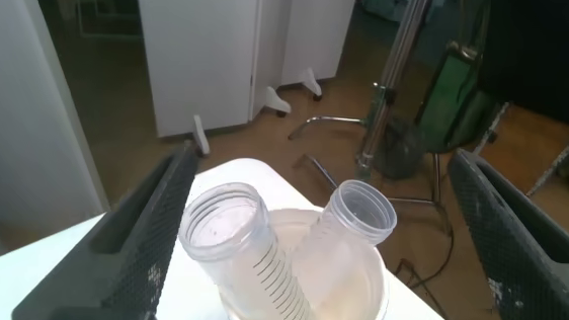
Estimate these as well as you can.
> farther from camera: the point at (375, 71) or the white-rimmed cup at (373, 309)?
The point at (375, 71)
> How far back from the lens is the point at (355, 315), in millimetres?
134 millimetres
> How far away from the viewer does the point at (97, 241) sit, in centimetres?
7.8 centimetres
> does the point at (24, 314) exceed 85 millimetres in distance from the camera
No
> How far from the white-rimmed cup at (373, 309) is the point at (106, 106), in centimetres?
169.8 centimetres
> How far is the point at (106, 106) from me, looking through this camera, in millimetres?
1562 millimetres
